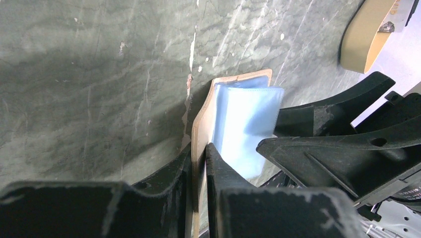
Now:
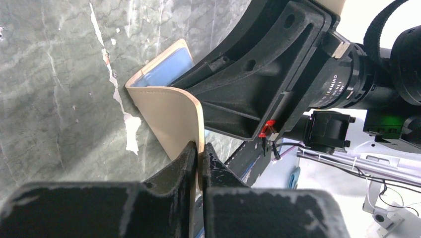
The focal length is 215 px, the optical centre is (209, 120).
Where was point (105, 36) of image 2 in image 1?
[195, 63]
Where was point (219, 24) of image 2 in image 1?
[287, 66]
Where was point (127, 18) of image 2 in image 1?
[218, 49]
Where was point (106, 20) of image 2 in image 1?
[201, 49]
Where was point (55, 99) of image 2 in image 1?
[138, 112]
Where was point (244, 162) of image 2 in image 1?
hidden
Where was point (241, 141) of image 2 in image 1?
[266, 178]
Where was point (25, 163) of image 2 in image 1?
[95, 164]
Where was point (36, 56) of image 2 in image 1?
[139, 72]
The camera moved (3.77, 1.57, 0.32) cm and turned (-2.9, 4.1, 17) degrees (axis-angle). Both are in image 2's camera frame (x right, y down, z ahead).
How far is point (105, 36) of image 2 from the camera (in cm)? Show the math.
Same point in image 1: (195, 63)
Lens distortion: small
Without the rotation = (195, 63) rotated by (2.9, -4.1, -17) degrees = (161, 60)
Parallax in x = 161 - 105 = 56 px
Pixels from centre = 161 - 209 = -48 px
Depth = (focal length · move right - pixels from centre · move ahead) / parallax = (215 · 3.77 - (-48) · 0.32) / 56 = (810.55 - (-15.36)) / 56 = 825.91 / 56 = 14.7 cm
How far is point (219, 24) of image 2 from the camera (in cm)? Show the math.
Same point in image 1: (287, 66)
Lens distortion: small
Without the rotation = (287, 66) rotated by (2.9, -4.1, -17) degrees = (251, 37)
Parallax in x = 251 - 219 = 32 px
Pixels from centre = 251 - 209 = 42 px
Depth = (focal length · move right - pixels from centre · move ahead) / parallax = (215 · 3.77 - 42 · 0.32) / 32 = (810.55 - 13.44) / 32 = 797.11 / 32 = 24.9 cm
